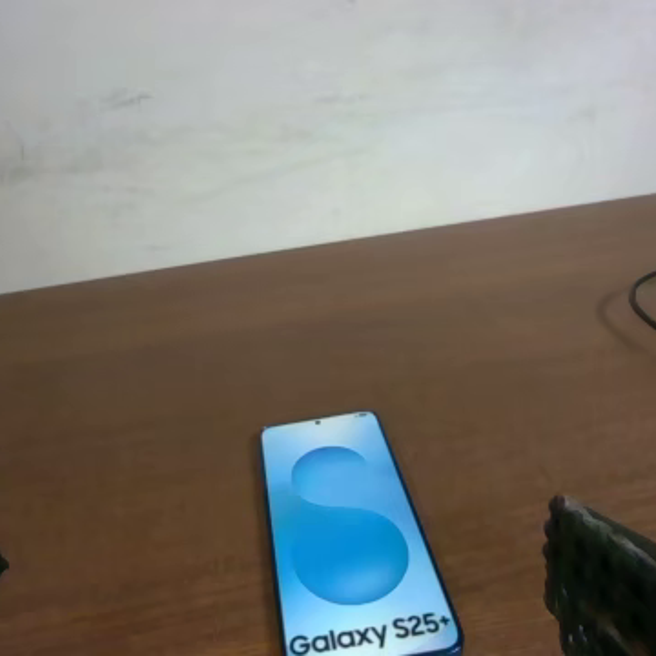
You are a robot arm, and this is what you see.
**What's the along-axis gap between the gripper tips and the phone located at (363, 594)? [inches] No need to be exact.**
5 inches

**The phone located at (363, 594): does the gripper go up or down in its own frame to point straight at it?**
down

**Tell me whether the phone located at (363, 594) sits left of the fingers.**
no

